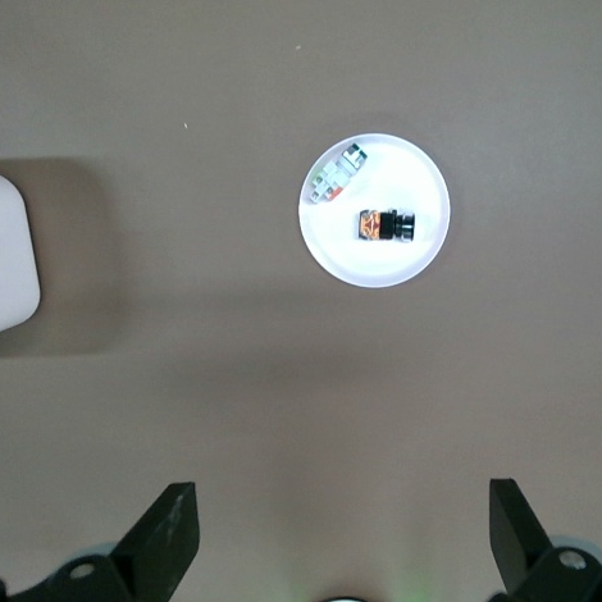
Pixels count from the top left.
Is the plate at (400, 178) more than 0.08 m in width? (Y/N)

Y

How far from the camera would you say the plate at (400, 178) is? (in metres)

Depth: 0.61 m.

